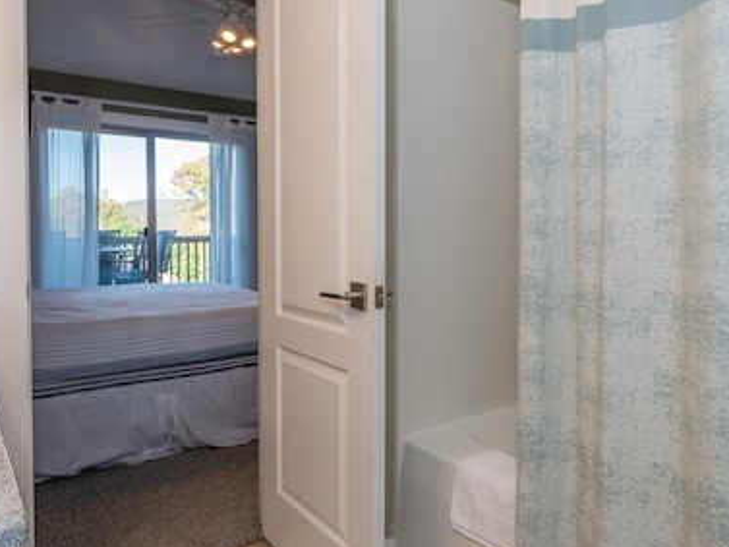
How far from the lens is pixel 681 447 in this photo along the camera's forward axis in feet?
3.29

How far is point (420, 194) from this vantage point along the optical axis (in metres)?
1.78

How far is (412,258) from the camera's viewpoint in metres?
1.78

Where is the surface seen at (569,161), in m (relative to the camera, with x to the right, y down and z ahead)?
(0.47, -0.25, 1.22)

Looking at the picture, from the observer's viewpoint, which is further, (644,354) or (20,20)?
(20,20)

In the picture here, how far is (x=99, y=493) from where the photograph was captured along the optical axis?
250 centimetres

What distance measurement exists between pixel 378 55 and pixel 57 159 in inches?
189

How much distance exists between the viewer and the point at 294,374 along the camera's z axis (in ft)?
5.91

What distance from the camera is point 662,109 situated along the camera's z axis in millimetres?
1009

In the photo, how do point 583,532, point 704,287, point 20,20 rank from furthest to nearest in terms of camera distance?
1. point 20,20
2. point 583,532
3. point 704,287

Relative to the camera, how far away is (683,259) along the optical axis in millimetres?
986

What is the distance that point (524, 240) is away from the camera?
126cm

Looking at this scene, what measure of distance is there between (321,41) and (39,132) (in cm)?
451

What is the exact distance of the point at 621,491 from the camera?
1.09 metres

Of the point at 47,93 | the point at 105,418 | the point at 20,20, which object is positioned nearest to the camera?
the point at 20,20

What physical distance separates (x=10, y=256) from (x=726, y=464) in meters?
1.75

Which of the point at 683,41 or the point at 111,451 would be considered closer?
the point at 683,41

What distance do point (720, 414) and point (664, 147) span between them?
1.63ft

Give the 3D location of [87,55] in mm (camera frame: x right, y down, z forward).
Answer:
(-2190, -1771, 4835)

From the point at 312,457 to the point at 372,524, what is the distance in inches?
12.9

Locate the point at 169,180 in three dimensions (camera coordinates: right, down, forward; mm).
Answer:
(-1975, -970, 6137)

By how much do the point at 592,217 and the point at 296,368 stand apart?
1.02 metres

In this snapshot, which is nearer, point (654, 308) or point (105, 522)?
point (654, 308)
